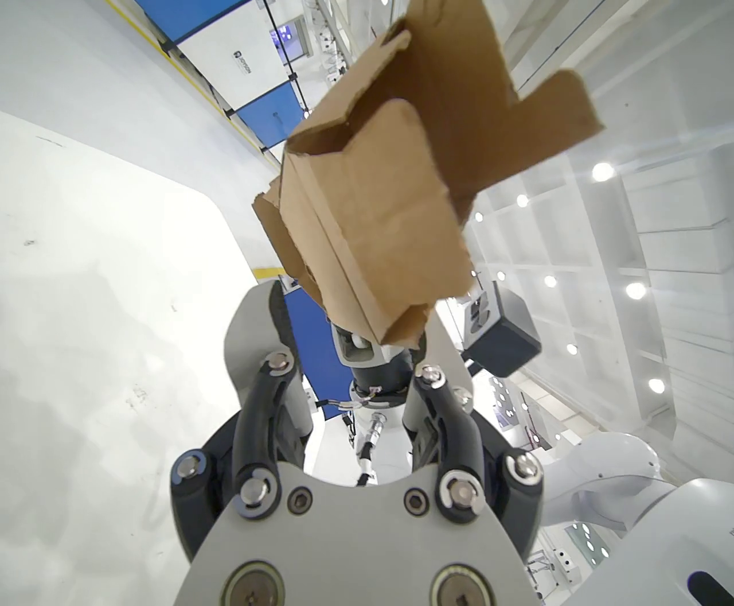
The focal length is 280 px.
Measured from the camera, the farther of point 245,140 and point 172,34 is point 245,140.
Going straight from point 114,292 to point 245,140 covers 4.8 m.
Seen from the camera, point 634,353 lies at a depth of 4.3 m.
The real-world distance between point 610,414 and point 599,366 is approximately 1.0 m.
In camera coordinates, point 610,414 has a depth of 5.1 m.
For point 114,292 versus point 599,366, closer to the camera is point 114,292.
